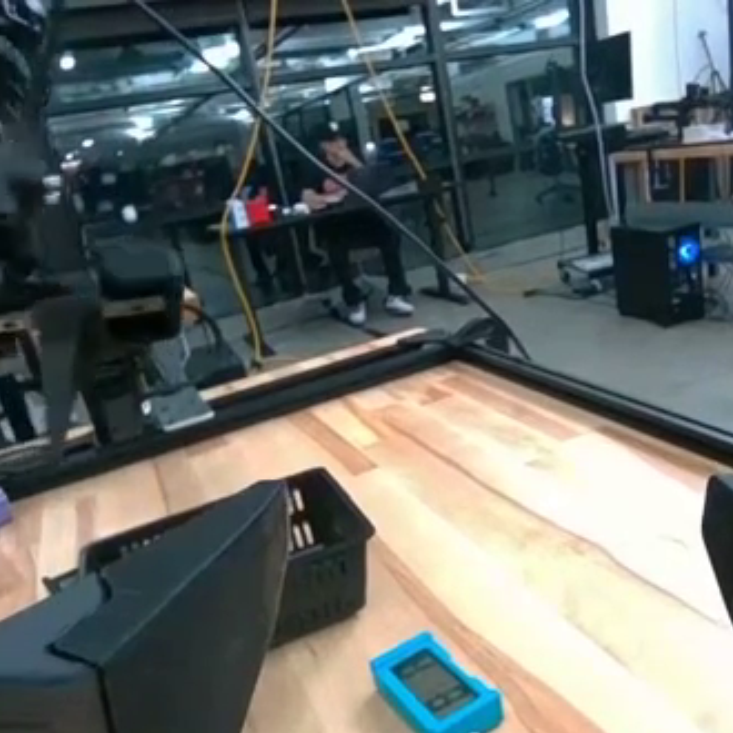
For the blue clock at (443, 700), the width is 36 millimeters.
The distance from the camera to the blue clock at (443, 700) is 325 millimeters.
